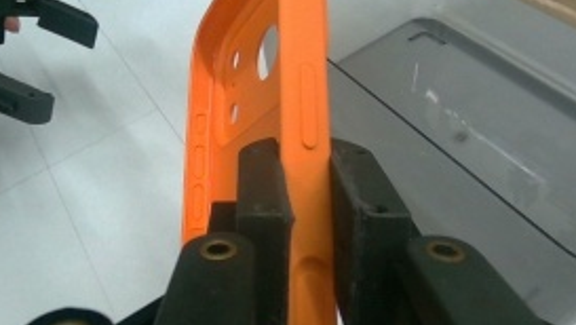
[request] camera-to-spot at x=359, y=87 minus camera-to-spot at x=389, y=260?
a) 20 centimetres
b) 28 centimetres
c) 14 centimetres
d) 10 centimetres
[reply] c
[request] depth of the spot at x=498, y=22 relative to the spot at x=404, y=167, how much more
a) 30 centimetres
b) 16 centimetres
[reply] b
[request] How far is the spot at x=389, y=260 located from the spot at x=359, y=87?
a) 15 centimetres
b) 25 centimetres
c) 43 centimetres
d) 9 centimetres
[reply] a
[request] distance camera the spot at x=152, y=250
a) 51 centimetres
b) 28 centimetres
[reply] b
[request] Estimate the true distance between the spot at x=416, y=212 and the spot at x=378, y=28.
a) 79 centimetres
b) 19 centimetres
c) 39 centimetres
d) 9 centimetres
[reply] b
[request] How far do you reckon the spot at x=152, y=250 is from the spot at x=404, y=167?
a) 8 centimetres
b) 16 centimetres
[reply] b
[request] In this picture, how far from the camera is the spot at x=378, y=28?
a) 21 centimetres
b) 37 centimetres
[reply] b
